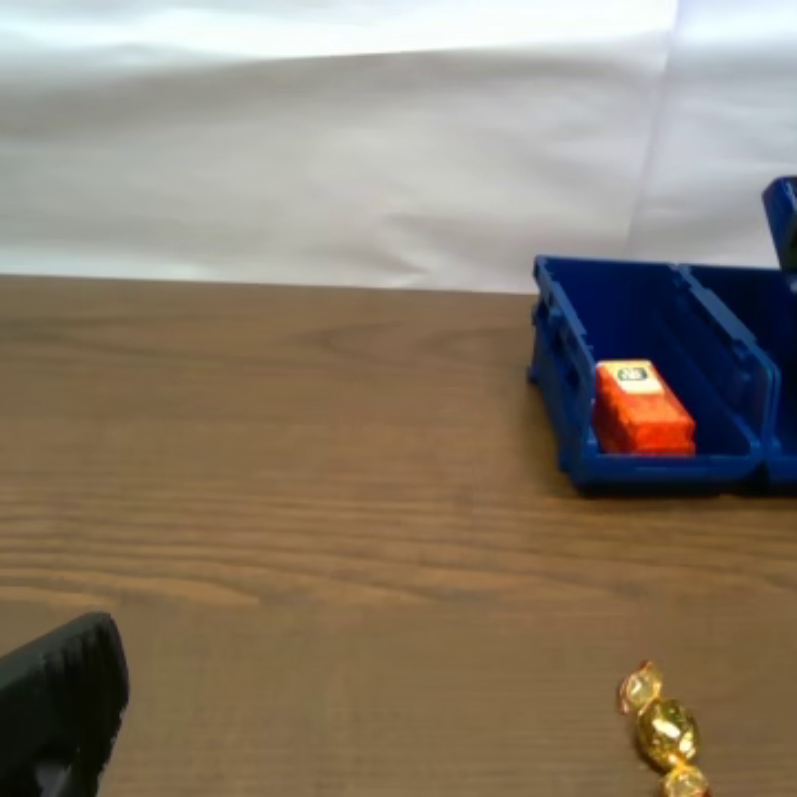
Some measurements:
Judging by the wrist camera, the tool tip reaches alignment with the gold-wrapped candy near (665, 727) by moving down.
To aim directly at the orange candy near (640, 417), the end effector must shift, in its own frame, down.
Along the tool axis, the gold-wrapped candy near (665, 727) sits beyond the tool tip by 4.6 inches.
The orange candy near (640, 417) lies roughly 12.2 inches from the fingertips.
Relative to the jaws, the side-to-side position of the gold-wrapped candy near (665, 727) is 2.8 inches right.
